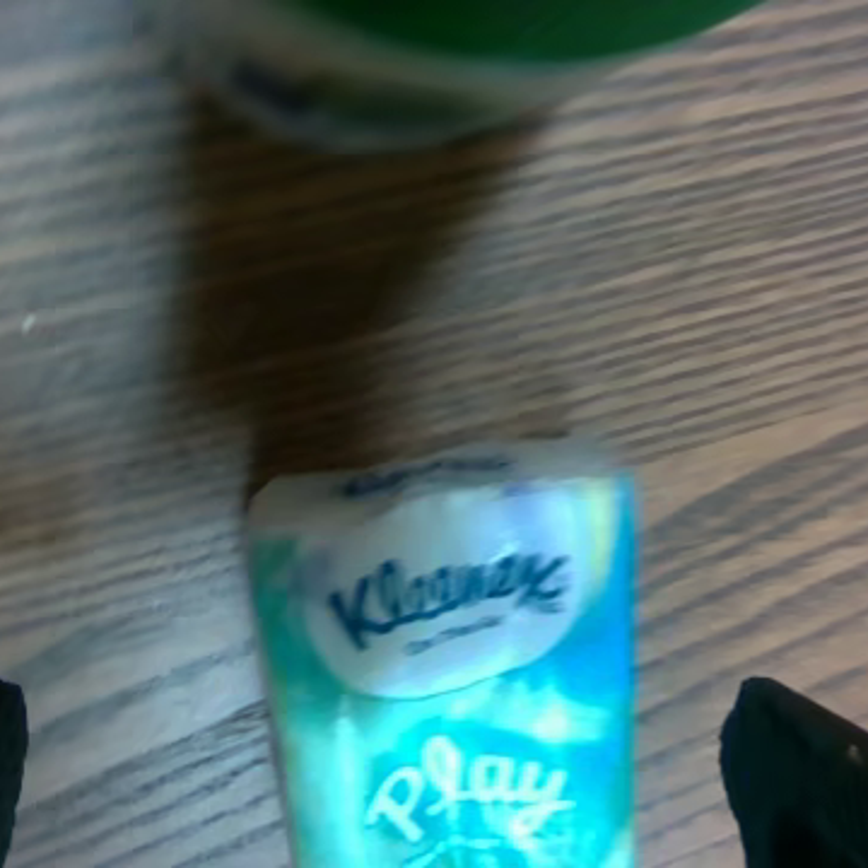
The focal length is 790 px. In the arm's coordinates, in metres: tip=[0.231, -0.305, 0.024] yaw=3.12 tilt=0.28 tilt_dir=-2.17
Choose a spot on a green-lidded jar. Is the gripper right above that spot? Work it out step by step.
Green-lidded jar: pixel (360, 73)
Where the gripper would land: (352, 688)
Offset right in the picture ≈ 0.003 m
Offset up in the picture ≈ 0.079 m
Picture right, in the arm's axes = (cos(yaw), sin(yaw)) = (cos(3.12), sin(3.12)) = (-1.000, 0.022)
Picture up, in the arm's axes = (-sin(yaw), cos(yaw)) = (-0.022, -1.000)
Move = offset right · picture right + offset up · picture up = 0.003 · (-1.000, 0.022) + 0.079 · (-0.022, -1.000) = (-0.005, -0.079) m
Target = tip + move = (0.231, -0.305) + (-0.005, -0.079) = (0.226, -0.384) m
Length of the move = √((-0.005)² + (-0.079)²) = 0.079 m
Lined up (within 0.02 m)? 0.079 ≥ 0.02, so no
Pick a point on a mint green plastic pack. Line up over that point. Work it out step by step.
Mint green plastic pack: pixel (447, 565)
Where the gripper would land: (352, 688)
Offset right in the picture ≈ 0.012 m
Offset up in the picture ≈ 0.017 m
Picture right, in the arm's axes = (cos(yaw), sin(yaw)) = (cos(3.12), sin(3.12)) = (-1.000, 0.022)
Picture up, in the arm's axes = (-sin(yaw), cos(yaw)) = (-0.022, -1.000)
Move = offset right · picture right + offset up · picture up = 0.012 · (-1.000, 0.022) + 0.017 · (-0.022, -1.000) = (-0.012, -0.017) m
Target = tip + move = (0.231, -0.305) + (-0.012, -0.017) = (0.219, -0.322) m
Length of the move = √((-0.012)² + (-0.017)²) = 0.021 m
Already lined up (within 0.02 m)? 0.021 ≥ 0.02, so no
